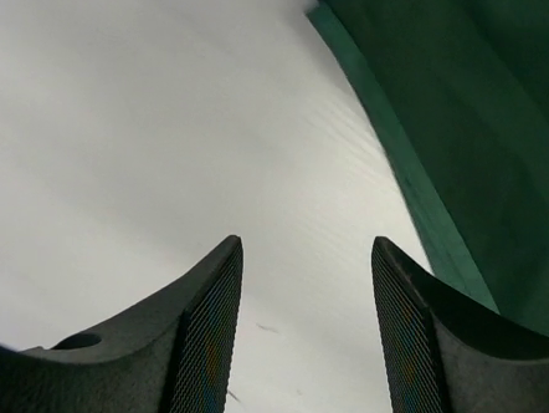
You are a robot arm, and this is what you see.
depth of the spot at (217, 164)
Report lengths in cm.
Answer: Somewhere near 22 cm.
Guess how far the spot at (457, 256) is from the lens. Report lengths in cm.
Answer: Estimated at 22 cm.
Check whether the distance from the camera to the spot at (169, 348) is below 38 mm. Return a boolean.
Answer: False
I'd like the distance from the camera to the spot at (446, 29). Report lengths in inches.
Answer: Looks like 7 in.
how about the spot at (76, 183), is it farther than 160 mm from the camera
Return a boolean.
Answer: True
